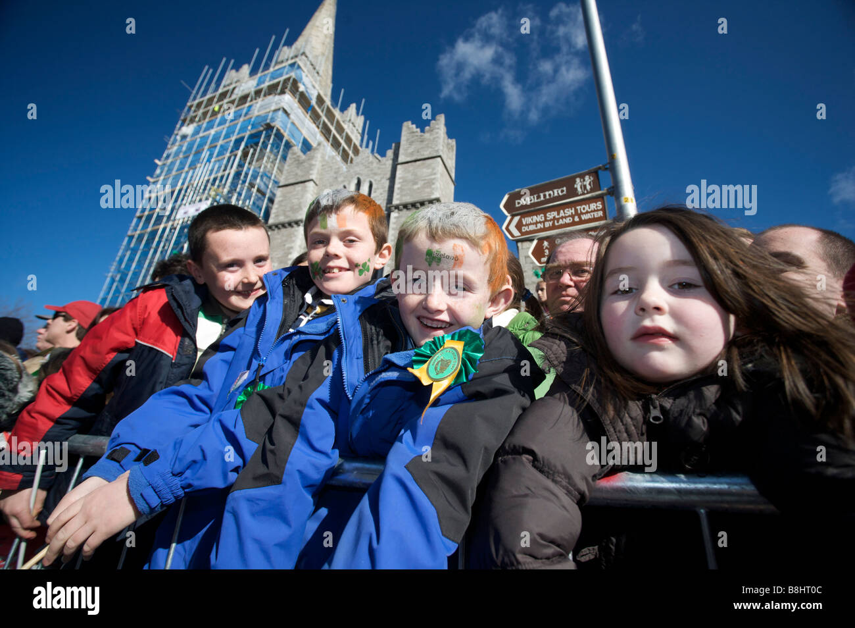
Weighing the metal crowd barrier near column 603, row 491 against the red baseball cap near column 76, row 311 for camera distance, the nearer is the metal crowd barrier.
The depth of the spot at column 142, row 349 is 1.2 m.
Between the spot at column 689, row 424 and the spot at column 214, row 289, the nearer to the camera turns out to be the spot at column 689, row 424.
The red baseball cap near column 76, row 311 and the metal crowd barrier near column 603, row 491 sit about 2.2 m from each other.
